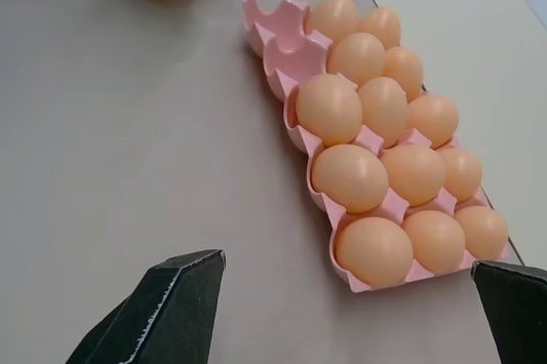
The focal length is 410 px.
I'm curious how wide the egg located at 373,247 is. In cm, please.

4.0 cm

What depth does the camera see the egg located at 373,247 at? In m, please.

Roughly 0.209 m.

